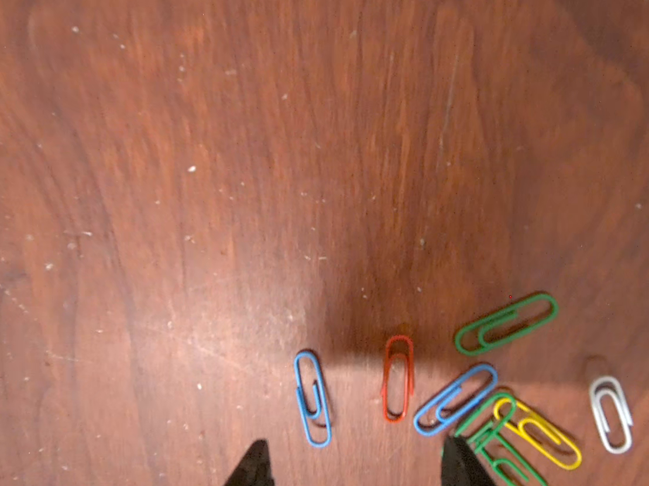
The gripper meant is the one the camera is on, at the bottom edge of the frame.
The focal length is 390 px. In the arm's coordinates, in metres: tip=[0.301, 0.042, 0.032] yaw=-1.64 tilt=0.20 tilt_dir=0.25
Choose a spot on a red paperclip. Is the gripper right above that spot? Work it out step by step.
Red paperclip: at (394, 339)
Where the gripper would land: (369, 398)
Gap right in the image ≈ 0.007 m
Gap up in the image ≈ 0.020 m
Image right, in the arm's axes = (cos(yaw), sin(yaw)) = (cos(-1.64), sin(-1.64)) = (-0.069, -0.998)
Image up, in the arm's axes = (-sin(yaw), cos(yaw)) = (0.998, -0.069)
Move = gap right * image right + gap up * image up = 0.007 * (-0.069, -0.998) + 0.020 * (0.998, -0.069) = (0.019, -0.008) m
Target = tip + move = (0.301, 0.042) + (0.019, -0.008) = (0.320, 0.034) m
Distance to move = sqrt(0.019^2 + (-0.008)^2) = 0.021 m
Lined up (within 0.02 m)? 0.021 >= 0.02, so no
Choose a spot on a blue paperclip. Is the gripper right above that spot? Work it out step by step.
Blue paperclip: at (445, 417)
Where the gripper would land: (369, 398)
Gap right in the image ≈ 0.022 m
Gap up in the image ≈ -0.003 m
Image right, in the arm's axes = (cos(yaw), sin(yaw)) = (cos(-1.64), sin(-1.64)) = (-0.069, -0.998)
Image up, in the arm's axes = (-sin(yaw), cos(yaw)) = (0.998, -0.069)
Move = gap right * image right + gap up * image up = 0.022 * (-0.069, -0.998) + (-0.003) * (0.998, -0.069) = (-0.005, -0.022) m
Target = tip + move = (0.301, 0.042) + (-0.005, -0.022) = (0.296, 0.020) m
Distance to move = sqrt((-0.005)^2 + (-0.022)^2) = 0.023 m
Lined up (within 0.02 m)? 0.023 >= 0.02, so no
